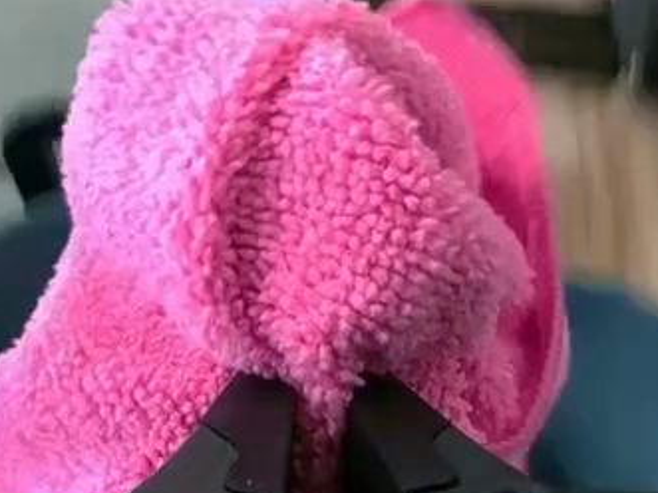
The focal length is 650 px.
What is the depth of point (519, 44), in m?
0.484
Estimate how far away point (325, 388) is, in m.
0.085
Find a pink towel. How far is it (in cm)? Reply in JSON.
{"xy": [311, 243], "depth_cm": 8.7}
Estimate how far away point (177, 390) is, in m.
0.096
